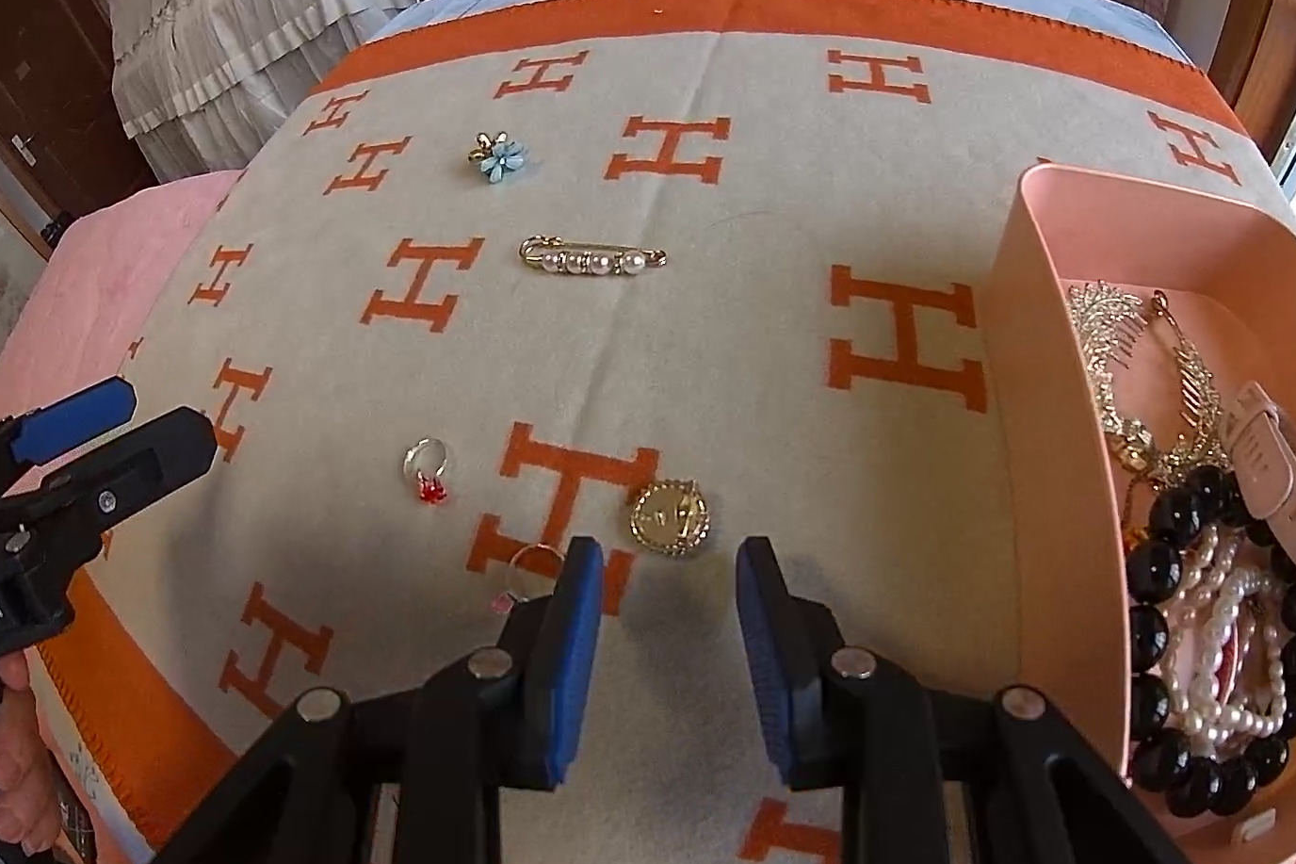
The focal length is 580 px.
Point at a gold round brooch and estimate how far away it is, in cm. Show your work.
Location: (672, 517)
Opposite edges: (627, 518), (709, 518)
Apparent size = 709 - 627 = 82 px
True size ≈ 2.1 cm
Depth = focal length × true size / apparent size = 580 × 2.1 / 82 = 14.9 cm
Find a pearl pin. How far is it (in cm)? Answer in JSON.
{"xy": [592, 258], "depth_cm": 18.5}
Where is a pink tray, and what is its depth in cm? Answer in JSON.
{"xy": [1025, 356], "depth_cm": 12.1}
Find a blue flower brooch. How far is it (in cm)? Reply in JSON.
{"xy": [494, 156], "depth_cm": 21.6}
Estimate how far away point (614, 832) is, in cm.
10.7
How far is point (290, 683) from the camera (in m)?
0.137
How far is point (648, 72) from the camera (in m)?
0.249
